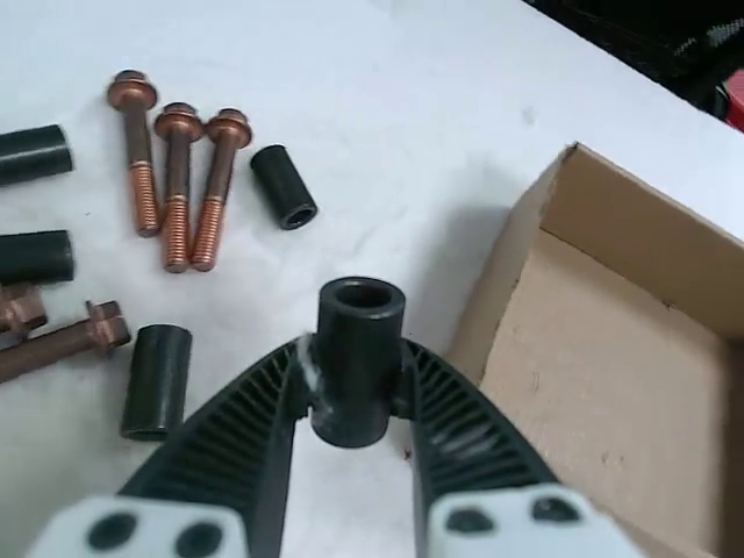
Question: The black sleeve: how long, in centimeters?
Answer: Around 4.2 cm long.

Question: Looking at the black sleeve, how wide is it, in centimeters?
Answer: My estimate is 2.4 cm.

